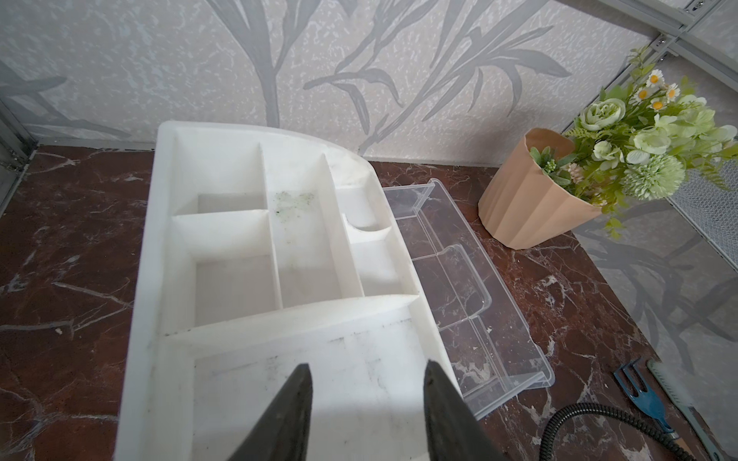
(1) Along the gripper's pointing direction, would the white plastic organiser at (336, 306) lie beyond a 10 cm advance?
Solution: No.
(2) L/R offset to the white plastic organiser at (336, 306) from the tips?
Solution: Just about 0.019 m left.
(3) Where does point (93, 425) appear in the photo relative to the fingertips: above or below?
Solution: In the photo, point (93, 425) is below the fingertips.
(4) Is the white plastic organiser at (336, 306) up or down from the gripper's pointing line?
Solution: You'd move down.
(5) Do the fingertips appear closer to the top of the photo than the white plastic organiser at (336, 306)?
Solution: No.
